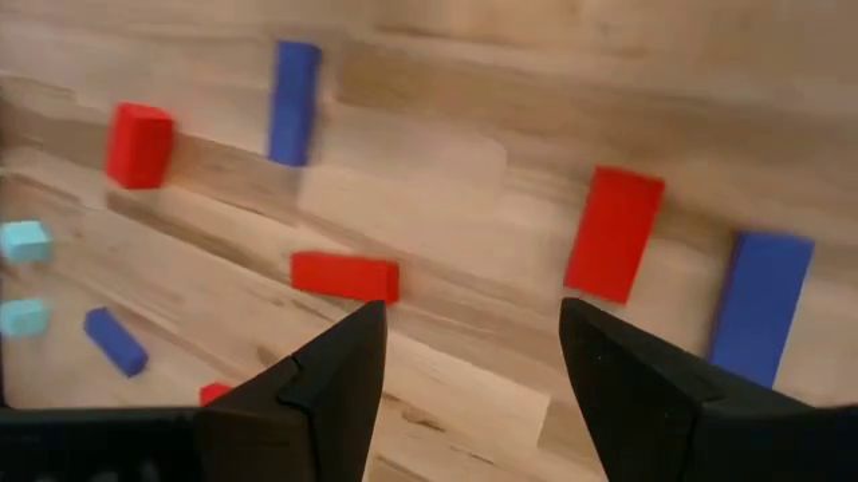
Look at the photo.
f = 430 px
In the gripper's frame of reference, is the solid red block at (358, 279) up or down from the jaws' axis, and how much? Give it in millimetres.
down: 60 mm

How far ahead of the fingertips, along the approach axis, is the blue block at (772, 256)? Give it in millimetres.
68 mm

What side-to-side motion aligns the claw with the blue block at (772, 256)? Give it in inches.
right: 5.0 in

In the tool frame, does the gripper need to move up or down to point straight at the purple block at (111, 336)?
down

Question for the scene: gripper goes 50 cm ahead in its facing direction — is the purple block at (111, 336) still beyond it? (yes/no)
no

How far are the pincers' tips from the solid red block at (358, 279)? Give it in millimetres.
169 mm

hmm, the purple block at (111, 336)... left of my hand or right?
left

